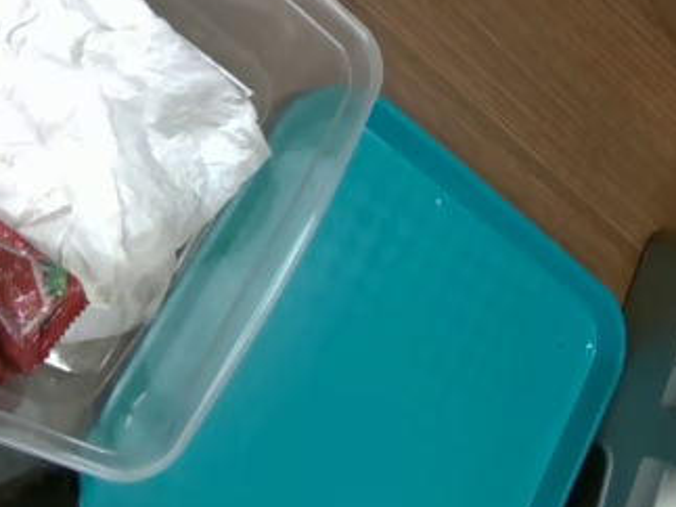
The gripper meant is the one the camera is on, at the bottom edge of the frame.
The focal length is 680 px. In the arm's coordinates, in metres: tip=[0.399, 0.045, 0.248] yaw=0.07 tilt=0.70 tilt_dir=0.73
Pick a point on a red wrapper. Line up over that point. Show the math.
Red wrapper: pixel (17, 298)
Spot straight below the gripper: (100, 314)
Offset right in the image ≈ -0.031 m
Offset up in the image ≈ 0.009 m
Image right, in the arm's axes = (cos(yaw), sin(yaw)) = (cos(0.07), sin(0.07)) = (0.998, 0.070)
Image up, in the arm's axes = (-sin(yaw), cos(yaw)) = (-0.070, 0.998)
Move = offset right × image right + offset up × image up = -0.031 × (0.998, 0.070) + 0.009 × (-0.070, 0.998) = (-0.032, 0.007) m
Goal = tip + move = (0.399, 0.045) + (-0.032, 0.007) = (0.367, 0.052) m
Length of the move = √((-0.032)² + 0.007²) = 0.033 m
Lined up before moving (within 0.02 m)? 0.033 ≥ 0.02, so no
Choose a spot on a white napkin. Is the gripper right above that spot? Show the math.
White napkin: pixel (70, 112)
Spot straight below the gripper: (100, 314)
Offset right in the image ≈ -0.012 m
Offset up in the image ≈ 0.082 m
Image right, in the arm's axes = (cos(yaw), sin(yaw)) = (cos(0.07), sin(0.07)) = (0.998, 0.070)
Image up, in the arm's axes = (-sin(yaw), cos(yaw)) = (-0.070, 0.998)
Move = offset right × image right + offset up × image up = -0.012 × (0.998, 0.070) + 0.082 × (-0.070, 0.998) = (-0.018, 0.081) m
Goal = tip + move = (0.399, 0.045) + (-0.018, 0.081) = (0.381, 0.126) m
Length of the move = √((-0.018)² + 0.081²) = 0.083 m
Lined up (within 0.02 m)? 0.083 ≥ 0.02, so no
